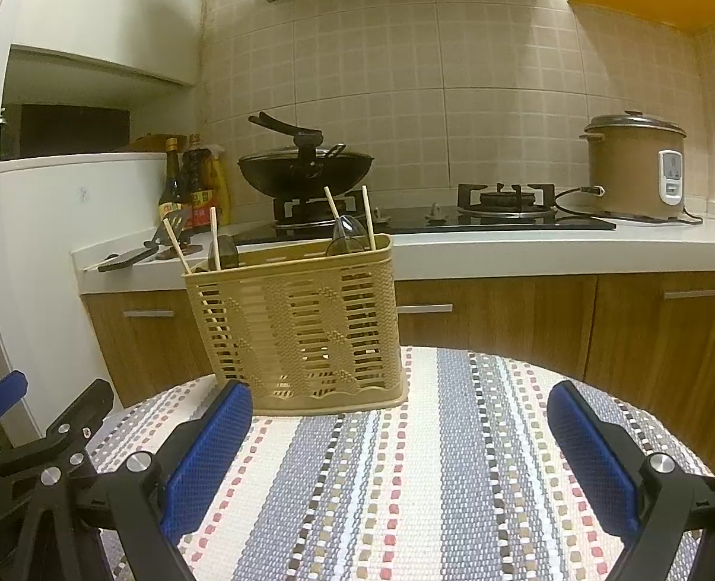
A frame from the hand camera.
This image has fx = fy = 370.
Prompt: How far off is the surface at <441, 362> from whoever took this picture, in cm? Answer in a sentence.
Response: In this image, the depth of the surface at <441, 362> is roughly 38.0 centimeters.

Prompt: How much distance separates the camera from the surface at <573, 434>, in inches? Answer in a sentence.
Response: The camera is separated from the surface at <573, 434> by 3.1 inches.

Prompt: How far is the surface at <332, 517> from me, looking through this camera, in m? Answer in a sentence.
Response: Seen from the camera, the surface at <332, 517> lies at a depth of 0.211 meters.

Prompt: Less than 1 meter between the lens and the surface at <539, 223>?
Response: yes

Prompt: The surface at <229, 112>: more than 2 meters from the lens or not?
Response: no

